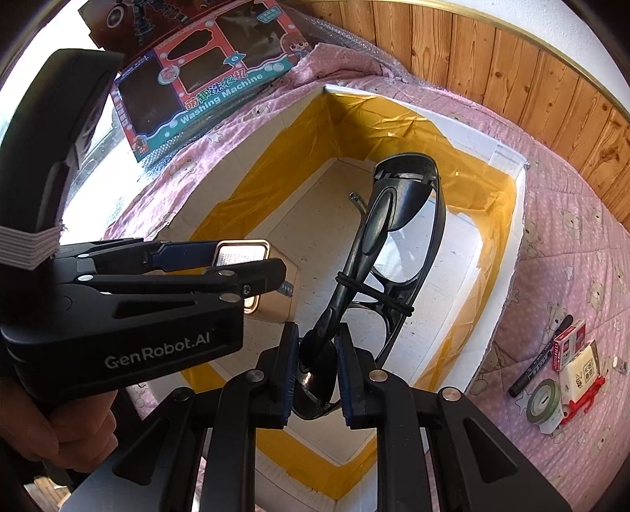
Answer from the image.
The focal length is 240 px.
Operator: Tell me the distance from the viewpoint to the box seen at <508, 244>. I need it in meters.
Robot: Approx. 0.127 m
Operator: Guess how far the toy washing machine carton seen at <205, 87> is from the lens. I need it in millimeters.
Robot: Approx. 389 mm
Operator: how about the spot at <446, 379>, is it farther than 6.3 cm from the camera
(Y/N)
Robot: Y
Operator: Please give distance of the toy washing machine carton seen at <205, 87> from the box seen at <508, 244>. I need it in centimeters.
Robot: Approx. 60.0 cm
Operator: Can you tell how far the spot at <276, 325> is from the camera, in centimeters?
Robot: Approx. 23.7 cm
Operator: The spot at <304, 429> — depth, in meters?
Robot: Approx. 0.190 m
